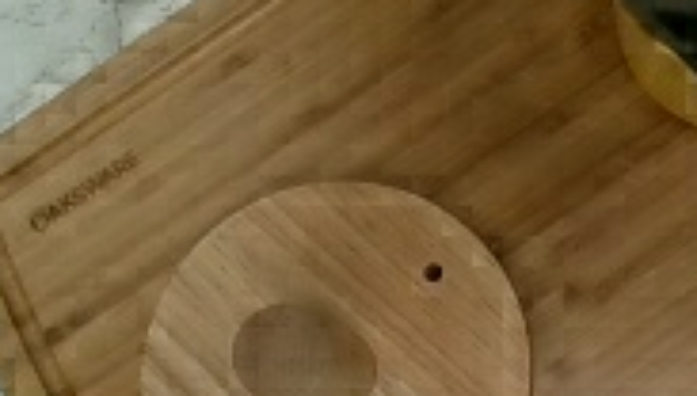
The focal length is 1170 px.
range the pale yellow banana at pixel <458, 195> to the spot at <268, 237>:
not in the image
